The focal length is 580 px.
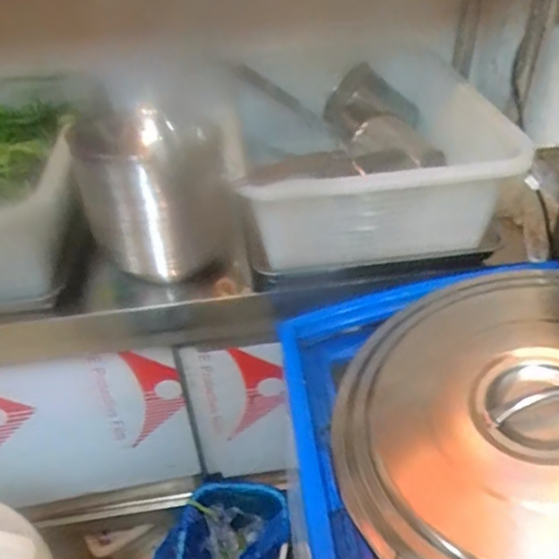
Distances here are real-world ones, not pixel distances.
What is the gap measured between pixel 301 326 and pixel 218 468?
488mm

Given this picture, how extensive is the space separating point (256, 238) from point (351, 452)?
1.031 ft

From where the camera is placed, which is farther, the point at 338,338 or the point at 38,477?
the point at 38,477

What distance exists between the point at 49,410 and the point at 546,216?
91.9cm

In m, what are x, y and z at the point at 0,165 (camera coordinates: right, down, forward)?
(-0.522, -0.214, 1.082)

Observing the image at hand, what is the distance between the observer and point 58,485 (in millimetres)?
1197

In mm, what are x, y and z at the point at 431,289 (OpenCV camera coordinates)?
(219, 15, 835)

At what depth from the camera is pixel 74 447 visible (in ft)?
3.71

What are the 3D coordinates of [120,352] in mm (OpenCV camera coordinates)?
(-265, 122, 965)

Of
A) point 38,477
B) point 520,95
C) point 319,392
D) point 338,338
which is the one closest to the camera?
point 319,392

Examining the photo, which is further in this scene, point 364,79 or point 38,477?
point 38,477

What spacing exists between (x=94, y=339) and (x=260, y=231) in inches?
13.58

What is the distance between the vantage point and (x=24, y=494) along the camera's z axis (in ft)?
3.96

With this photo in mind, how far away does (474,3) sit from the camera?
1.12 meters

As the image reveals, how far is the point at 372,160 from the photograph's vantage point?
975 millimetres

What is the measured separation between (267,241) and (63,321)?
1.132 feet

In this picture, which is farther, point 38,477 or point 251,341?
point 38,477

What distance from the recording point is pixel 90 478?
3.910 ft

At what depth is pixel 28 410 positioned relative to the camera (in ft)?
3.48

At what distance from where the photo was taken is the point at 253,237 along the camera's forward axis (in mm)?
812

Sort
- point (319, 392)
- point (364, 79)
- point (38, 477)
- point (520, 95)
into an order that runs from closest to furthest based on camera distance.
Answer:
point (319, 392) → point (520, 95) → point (364, 79) → point (38, 477)

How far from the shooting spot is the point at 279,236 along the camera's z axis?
2.647 ft

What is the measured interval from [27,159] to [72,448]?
559 mm
